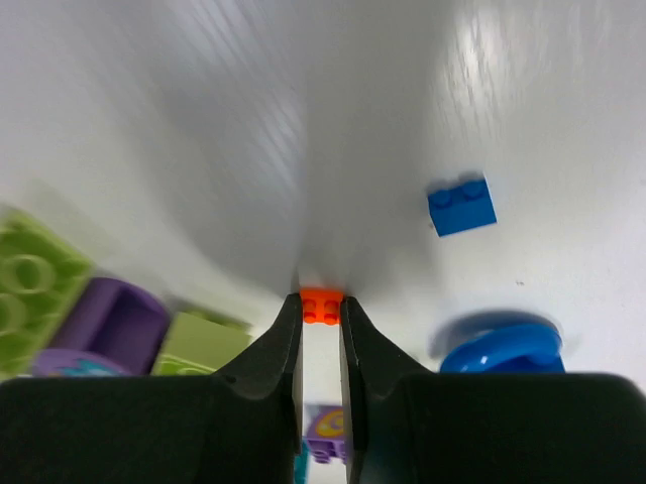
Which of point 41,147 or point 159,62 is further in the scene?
point 41,147

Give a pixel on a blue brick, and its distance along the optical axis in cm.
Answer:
(461,207), 10.4 cm

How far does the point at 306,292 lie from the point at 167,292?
2.21 inches

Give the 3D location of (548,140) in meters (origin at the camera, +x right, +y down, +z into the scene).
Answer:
(0.052, -0.025, 0.093)

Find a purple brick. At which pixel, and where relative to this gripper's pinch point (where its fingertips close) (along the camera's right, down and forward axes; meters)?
(112, 321), offset (-0.078, 0.006, -0.003)

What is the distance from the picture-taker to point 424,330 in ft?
0.52

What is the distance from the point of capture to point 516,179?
0.337 ft

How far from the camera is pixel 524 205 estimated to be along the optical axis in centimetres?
10.8

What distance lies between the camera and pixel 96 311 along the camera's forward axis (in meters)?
0.14

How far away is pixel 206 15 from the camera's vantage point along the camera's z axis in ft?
0.26

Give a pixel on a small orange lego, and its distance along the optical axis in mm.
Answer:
(321, 308), 146 mm

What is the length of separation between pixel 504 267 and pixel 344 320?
0.180 ft

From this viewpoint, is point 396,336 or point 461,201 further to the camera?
point 396,336

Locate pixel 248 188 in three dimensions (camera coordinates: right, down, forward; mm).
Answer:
(-23, -17, 113)

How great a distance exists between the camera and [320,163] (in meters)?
0.10

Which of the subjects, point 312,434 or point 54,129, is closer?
point 54,129

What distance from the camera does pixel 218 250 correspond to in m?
0.13

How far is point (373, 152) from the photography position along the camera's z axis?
100 millimetres

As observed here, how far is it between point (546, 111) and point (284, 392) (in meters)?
0.08

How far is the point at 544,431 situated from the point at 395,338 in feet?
0.45
